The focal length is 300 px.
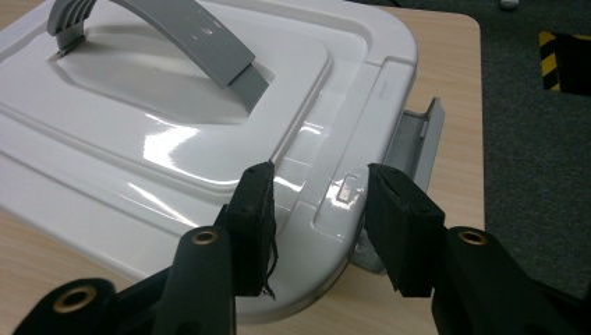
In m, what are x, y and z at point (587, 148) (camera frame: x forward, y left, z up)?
(0.947, -0.920, 0.058)

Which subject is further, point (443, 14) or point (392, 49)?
point (443, 14)

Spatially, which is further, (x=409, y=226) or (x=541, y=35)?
(x=541, y=35)

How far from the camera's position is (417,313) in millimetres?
203

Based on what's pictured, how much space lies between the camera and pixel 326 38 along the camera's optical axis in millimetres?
193

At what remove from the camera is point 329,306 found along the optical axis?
0.210m

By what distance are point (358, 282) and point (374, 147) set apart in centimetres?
12.9

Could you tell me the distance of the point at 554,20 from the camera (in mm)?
1270

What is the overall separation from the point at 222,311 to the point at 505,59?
147.2 cm

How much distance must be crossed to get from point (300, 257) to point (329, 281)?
12 mm

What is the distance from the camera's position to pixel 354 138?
0.428 feet

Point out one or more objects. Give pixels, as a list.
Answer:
- grey side latch (418, 137)
- lid (173, 119)
- grey handle (188, 35)

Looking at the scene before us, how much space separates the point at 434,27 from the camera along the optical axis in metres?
0.358

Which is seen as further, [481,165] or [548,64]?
[548,64]

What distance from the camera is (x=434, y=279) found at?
0.074m

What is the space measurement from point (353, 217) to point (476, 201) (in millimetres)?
187

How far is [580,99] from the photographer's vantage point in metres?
1.045

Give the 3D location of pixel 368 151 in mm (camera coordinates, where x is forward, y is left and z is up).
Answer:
(124, -30, 6)
